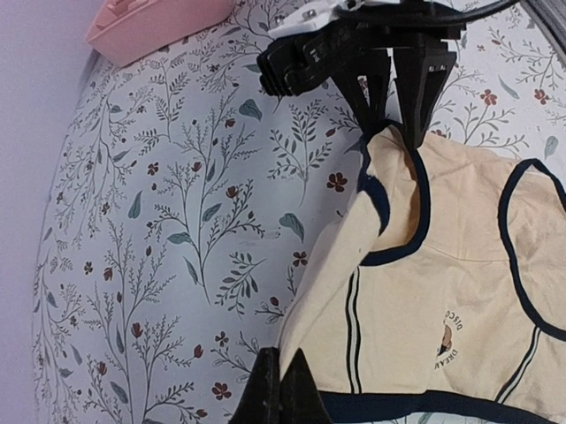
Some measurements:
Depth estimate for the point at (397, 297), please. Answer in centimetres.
About 19.2 cm
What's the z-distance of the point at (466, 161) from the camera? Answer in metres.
About 0.207 m
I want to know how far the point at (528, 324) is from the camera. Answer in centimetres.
About 15.3 cm
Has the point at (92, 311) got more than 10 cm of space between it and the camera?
Yes
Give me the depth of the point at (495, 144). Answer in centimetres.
About 20.6 cm
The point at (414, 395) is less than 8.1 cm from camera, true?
No
